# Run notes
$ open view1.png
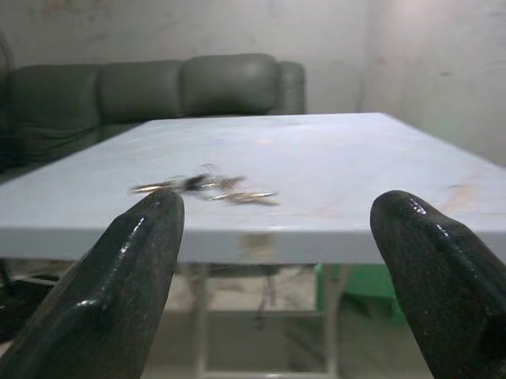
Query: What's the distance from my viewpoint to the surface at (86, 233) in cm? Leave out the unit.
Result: 33.6
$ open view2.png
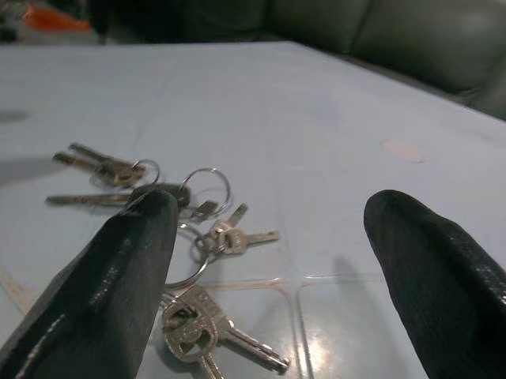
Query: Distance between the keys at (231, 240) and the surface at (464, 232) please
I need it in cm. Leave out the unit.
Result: 13.0
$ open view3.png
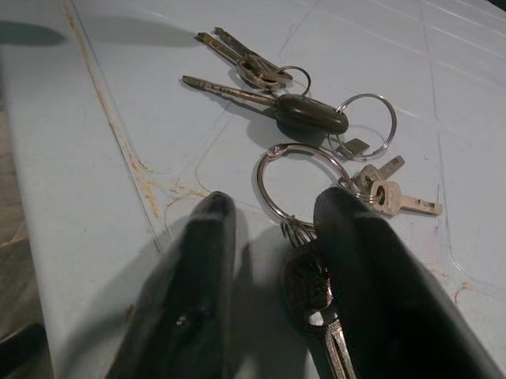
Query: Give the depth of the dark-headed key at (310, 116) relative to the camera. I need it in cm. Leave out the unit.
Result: 14.7
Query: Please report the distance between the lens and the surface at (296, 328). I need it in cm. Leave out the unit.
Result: 9.7
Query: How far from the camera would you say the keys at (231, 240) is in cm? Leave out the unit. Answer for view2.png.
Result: 18.5
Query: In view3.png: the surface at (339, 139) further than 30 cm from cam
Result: no
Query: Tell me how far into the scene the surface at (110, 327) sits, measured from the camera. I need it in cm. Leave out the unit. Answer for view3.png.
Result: 8.4
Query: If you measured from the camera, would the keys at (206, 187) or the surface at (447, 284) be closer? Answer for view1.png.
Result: surface at (447, 284)
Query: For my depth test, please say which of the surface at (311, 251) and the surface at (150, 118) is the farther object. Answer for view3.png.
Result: surface at (150, 118)
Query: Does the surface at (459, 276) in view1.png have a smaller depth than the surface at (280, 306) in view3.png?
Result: yes
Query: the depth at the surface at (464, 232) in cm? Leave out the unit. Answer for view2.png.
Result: 7.1
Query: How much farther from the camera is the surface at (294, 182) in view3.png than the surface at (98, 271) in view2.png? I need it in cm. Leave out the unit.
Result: 7.8
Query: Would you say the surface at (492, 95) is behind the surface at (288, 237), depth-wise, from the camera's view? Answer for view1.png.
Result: yes
